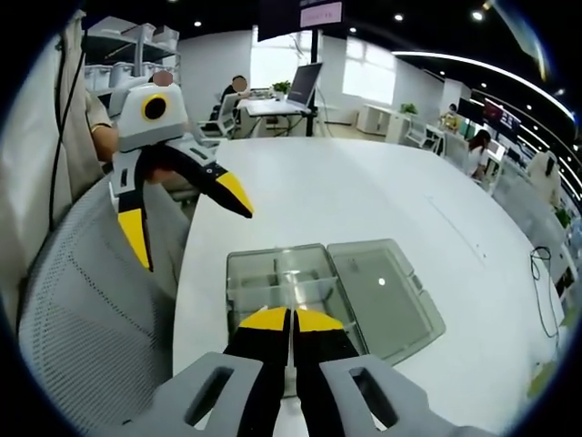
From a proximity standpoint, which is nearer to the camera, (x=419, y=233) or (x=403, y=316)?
(x=403, y=316)

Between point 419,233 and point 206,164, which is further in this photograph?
point 419,233

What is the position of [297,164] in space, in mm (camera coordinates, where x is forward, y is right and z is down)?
(524, 17, -164)

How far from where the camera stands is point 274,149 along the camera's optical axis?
2.005ft

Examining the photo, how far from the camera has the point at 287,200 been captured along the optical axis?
1.251ft

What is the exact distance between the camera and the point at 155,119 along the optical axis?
0.433 ft

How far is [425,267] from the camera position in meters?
0.26

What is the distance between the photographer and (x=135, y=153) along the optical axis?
0.439 ft

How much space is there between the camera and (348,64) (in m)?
3.40

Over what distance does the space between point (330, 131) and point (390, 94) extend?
239.2 cm

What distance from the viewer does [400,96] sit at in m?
3.85

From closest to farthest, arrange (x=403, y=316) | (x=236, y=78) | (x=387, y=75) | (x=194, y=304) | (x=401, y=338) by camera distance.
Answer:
(x=401, y=338)
(x=403, y=316)
(x=194, y=304)
(x=236, y=78)
(x=387, y=75)

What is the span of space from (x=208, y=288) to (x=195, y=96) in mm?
4871

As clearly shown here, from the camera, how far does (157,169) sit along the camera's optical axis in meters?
0.18

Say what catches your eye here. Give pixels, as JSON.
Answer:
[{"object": "grey mesh chair", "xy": [86, 309]}, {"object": "box", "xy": [277, 284]}]

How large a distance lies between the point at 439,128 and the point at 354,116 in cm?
223.2

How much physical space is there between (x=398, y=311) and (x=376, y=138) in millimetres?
4458

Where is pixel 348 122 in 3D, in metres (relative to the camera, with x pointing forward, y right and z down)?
(4.359, 1.482, -2.596)
